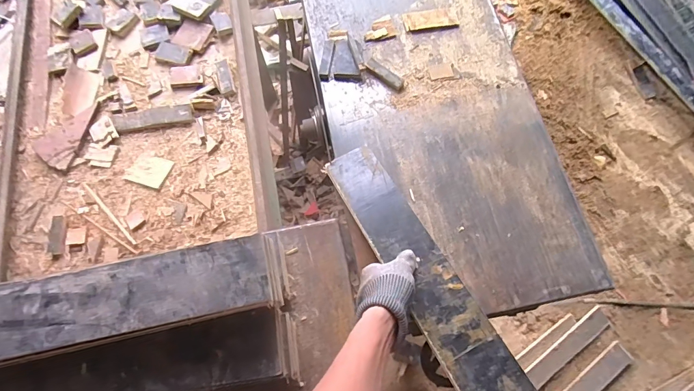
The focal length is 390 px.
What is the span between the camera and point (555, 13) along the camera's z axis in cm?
156.4

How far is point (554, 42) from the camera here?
155.0 cm

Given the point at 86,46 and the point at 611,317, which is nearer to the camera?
the point at 86,46

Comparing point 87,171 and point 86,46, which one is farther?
point 86,46

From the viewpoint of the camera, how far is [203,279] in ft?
1.489

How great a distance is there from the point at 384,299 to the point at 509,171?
349 millimetres

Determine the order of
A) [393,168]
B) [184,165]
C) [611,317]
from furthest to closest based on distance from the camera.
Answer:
[611,317], [184,165], [393,168]

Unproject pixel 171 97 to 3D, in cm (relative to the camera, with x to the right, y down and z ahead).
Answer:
(-36.9, -20.6, 81.0)

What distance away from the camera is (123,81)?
829 mm

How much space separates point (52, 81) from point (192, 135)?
0.347 meters

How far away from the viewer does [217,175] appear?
0.725 m

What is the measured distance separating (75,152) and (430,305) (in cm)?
73.3

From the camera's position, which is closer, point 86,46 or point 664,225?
point 86,46

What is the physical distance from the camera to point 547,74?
1507 millimetres

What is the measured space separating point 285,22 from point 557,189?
67.8cm

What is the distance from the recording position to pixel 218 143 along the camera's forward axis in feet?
2.470

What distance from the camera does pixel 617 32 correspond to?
150.1cm

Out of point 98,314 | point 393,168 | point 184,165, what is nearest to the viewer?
point 98,314

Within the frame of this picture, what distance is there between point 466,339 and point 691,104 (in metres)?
1.502

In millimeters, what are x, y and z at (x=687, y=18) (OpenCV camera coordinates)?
(1241, -646, 1406)

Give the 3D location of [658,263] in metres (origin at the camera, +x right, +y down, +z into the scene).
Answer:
(1.056, 0.231, 1.310)

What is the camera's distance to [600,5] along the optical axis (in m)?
1.510

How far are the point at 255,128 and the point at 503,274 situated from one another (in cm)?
51.9
